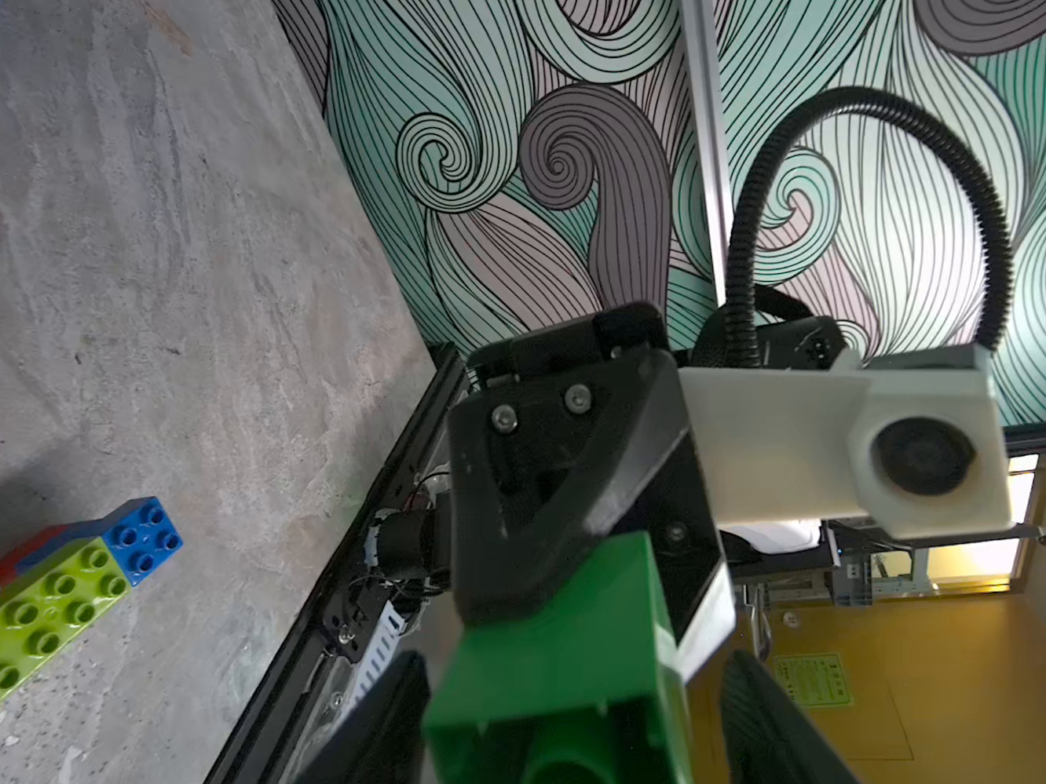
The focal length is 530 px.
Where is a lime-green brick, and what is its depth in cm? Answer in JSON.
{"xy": [5, 639], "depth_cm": 22.7}
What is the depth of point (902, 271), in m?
0.68
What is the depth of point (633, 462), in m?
0.12
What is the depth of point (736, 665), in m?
0.09
